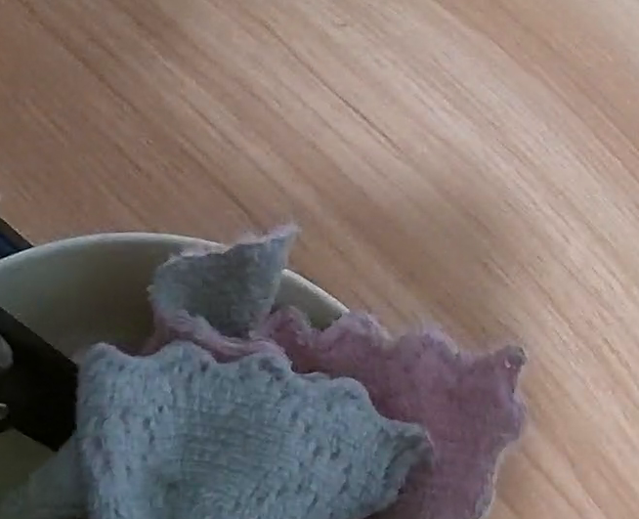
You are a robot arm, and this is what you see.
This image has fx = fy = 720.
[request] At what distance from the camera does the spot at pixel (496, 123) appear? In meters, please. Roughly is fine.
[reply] 0.26 m
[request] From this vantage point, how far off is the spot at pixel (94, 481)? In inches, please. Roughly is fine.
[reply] 4 in
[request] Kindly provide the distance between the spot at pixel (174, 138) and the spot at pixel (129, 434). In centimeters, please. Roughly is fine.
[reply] 14 cm
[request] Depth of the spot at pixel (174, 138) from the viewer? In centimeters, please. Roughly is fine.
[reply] 23 cm
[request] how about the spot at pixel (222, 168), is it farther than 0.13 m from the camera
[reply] yes
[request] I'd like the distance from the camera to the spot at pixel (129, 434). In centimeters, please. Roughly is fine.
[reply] 10 cm
